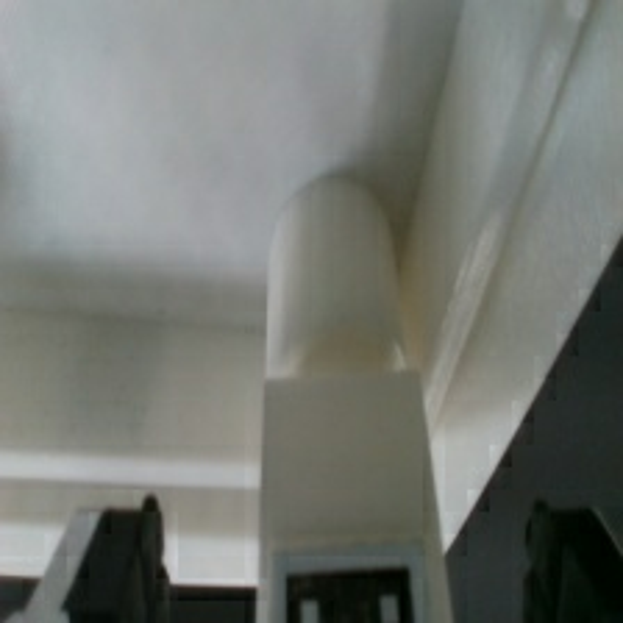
Question: If you measured straight from the spot at column 315, row 254 to the spot at column 285, row 298 with a ruler, what would you get?
Answer: 0.9 cm

Question: does the spot at column 82, row 176 sit further than 6 cm away from the lens
Answer: yes

Question: Compute the norm of the vector from the spot at column 98, row 365 to the spot at column 365, row 365.
Answer: 7.2 cm

